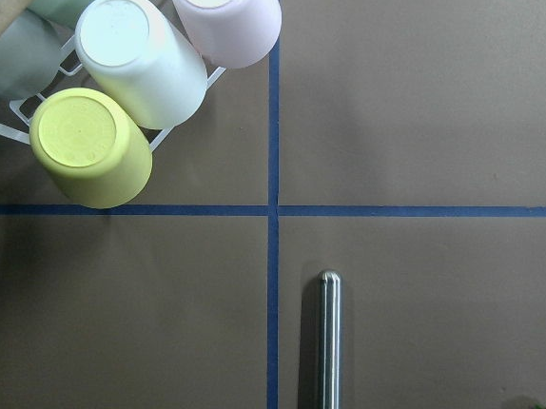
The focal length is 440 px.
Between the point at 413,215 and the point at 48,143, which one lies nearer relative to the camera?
the point at 48,143

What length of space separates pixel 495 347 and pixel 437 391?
0.214 feet

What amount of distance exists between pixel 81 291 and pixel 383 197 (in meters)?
0.292

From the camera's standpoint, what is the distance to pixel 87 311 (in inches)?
16.03

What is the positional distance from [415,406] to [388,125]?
0.837 ft

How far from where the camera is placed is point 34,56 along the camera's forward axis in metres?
0.325

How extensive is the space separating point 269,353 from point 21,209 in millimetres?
267

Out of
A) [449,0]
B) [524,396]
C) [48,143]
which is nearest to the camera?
[48,143]

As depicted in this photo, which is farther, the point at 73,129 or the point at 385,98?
the point at 385,98

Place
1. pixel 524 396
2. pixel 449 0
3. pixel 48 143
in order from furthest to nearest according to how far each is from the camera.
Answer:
pixel 449 0 > pixel 524 396 > pixel 48 143

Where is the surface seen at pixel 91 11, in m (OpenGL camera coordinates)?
(-0.109, 0.116, -0.265)

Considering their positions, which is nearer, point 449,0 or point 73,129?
point 73,129

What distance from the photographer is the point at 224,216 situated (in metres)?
0.411

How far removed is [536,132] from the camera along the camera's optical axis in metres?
0.409

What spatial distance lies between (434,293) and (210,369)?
0.213 m

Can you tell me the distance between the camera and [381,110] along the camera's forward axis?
41.4 centimetres

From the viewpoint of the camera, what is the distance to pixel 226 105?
41.8cm

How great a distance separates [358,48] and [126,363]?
0.363 meters

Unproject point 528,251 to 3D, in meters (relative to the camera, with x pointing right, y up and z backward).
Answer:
(0.232, -0.043, -0.402)

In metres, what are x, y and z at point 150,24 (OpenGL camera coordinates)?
(-0.073, 0.107, -0.262)

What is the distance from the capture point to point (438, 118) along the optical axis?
0.413m

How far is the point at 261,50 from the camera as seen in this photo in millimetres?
329

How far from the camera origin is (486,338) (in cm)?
39.8
